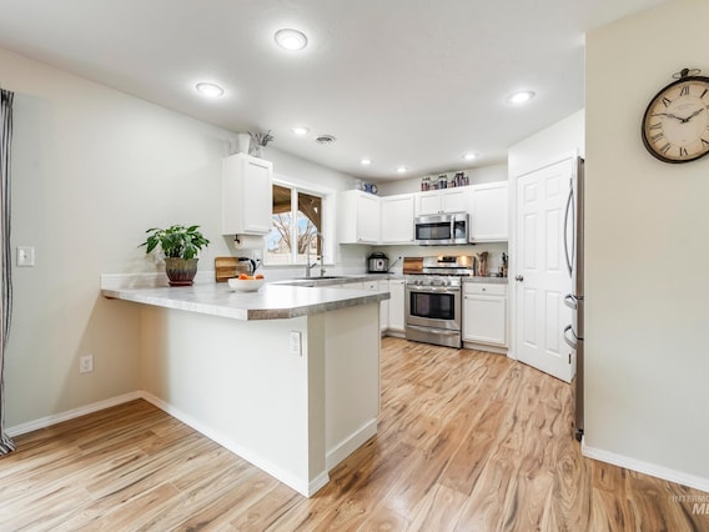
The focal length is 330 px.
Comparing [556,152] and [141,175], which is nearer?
[141,175]

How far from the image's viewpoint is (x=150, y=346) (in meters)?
2.57

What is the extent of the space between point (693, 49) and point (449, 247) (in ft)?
11.3

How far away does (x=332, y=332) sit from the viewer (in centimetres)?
176

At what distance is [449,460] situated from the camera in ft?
6.08

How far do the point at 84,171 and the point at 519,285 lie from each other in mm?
4129

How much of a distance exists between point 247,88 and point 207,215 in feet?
4.13

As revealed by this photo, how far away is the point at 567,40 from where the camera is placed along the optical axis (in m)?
1.99

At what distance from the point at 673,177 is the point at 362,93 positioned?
2.00 meters

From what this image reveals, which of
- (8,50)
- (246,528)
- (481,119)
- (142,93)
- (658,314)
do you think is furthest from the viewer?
(481,119)

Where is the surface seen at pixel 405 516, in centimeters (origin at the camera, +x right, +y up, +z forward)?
(22, -109, 143)

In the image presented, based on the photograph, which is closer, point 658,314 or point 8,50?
point 658,314

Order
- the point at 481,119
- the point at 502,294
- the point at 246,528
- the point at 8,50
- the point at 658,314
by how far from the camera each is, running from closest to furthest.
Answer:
the point at 246,528 < the point at 658,314 < the point at 8,50 < the point at 481,119 < the point at 502,294

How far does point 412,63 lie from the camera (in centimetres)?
220

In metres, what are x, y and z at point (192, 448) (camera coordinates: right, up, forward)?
(-0.97, -1.09, 1.94)

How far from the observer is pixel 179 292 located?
86.7 inches

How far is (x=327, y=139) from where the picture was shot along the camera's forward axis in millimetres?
3574

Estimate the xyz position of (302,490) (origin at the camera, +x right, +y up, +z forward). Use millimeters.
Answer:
(-250, -1075, 1567)

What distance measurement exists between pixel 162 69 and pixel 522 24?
2288mm

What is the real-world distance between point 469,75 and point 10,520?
3.51m

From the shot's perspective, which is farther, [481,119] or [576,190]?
[481,119]

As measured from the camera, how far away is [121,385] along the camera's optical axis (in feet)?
8.43

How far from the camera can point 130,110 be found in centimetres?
259
